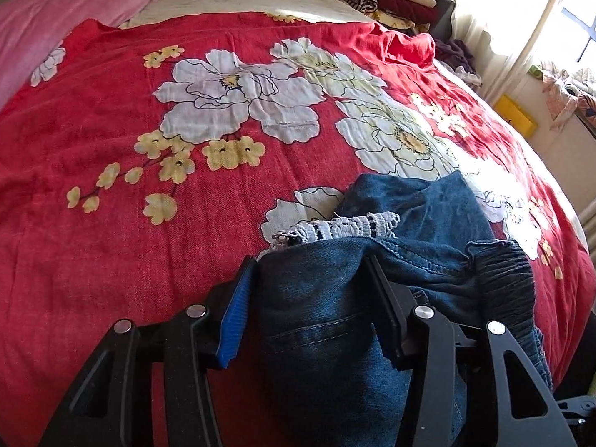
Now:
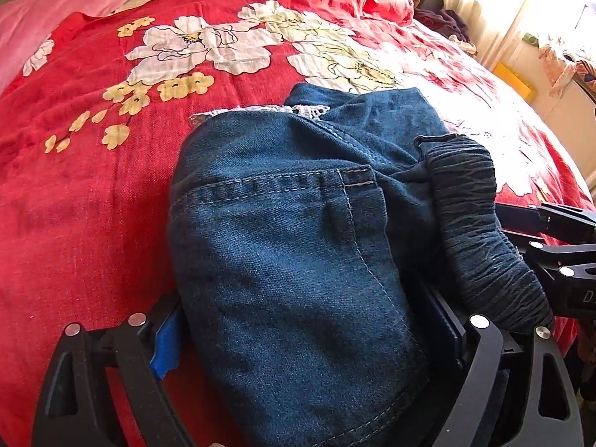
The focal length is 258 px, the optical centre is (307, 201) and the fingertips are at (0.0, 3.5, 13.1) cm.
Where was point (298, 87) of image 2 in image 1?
[363, 179]
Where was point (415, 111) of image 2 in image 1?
[459, 199]
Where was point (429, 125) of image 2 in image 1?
[470, 211]
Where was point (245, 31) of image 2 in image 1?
[285, 80]
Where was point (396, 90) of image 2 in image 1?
[443, 178]
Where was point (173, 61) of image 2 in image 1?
[212, 112]
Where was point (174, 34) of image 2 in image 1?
[207, 71]
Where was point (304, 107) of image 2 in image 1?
[379, 217]
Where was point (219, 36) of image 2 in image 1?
[259, 83]
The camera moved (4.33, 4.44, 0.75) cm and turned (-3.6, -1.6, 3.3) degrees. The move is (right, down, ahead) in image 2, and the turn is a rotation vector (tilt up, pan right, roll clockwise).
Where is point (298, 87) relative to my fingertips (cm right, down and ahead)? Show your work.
In image 1: (363, 179)
Lens distortion: too large to triangulate
Estimated depth ≈ 14.8 cm
Right of the camera ≈ -0.5 cm
Down from the camera ≈ -7.0 cm
Offset = (right, down, depth) - fingertips = (-0.5, -7.0, 14.8) - (0.0, 3.5, 13.1) = (-0.5, -10.5, 1.7) cm
Between the fingers? no
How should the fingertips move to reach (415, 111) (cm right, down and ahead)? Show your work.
In image 1: (459, 199)
Lens distortion: too large to triangulate
Estimated depth ≈ 15.8 cm
Right of the camera ≈ 7.5 cm
Down from the camera ≈ -6.1 cm
Offset = (right, down, depth) - fingertips = (7.5, -6.1, 15.8) - (0.0, 3.5, 13.1) = (7.5, -9.6, 2.7) cm
Between the fingers? no
